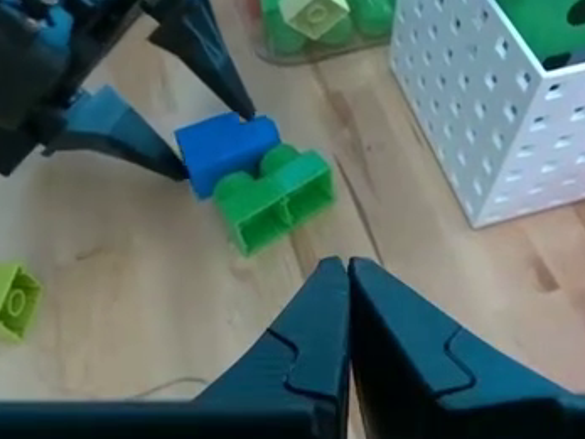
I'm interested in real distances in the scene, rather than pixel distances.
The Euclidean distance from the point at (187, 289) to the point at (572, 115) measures 0.212 metres.
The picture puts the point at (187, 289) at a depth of 0.306 metres.
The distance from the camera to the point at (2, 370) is 0.287 metres.
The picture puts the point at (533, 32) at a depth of 0.245 metres.
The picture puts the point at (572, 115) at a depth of 0.239 metres.
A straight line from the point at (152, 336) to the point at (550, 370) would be 0.204 metres long.
